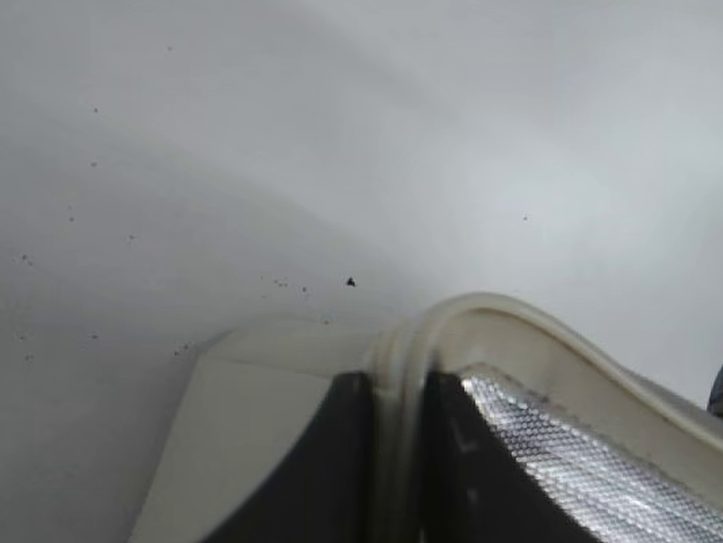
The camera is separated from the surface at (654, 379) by 13.0 inches.
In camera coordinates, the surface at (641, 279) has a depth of 13.1 inches.
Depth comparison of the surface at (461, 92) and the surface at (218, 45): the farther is the surface at (461, 92).
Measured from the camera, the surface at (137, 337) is 9.5 inches away.
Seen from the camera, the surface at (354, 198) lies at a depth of 10.9 inches.
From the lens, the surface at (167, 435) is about 9.5 inches away.
